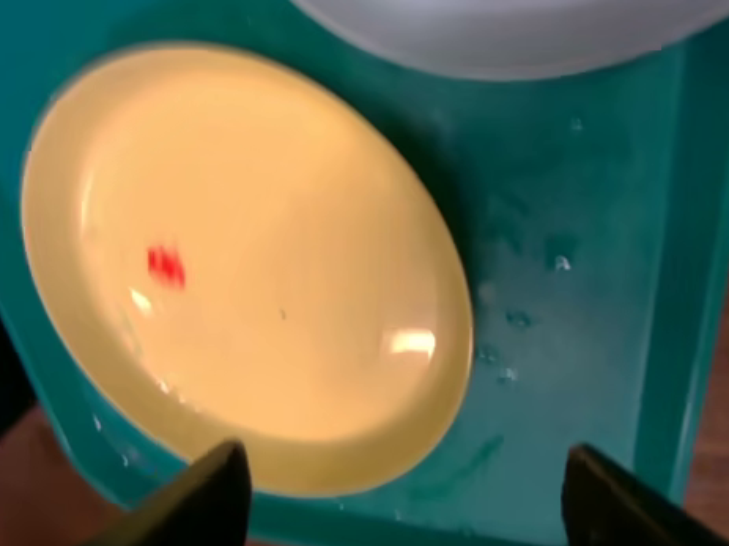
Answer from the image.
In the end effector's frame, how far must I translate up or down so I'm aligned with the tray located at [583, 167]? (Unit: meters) up: 0.037 m
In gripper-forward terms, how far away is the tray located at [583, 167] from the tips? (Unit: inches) 3.5 in
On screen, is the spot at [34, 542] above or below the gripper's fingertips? below
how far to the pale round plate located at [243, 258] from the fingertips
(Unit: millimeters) 135 mm
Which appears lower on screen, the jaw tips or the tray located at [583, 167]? the jaw tips
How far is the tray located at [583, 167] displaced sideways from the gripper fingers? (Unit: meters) right: 0.056 m
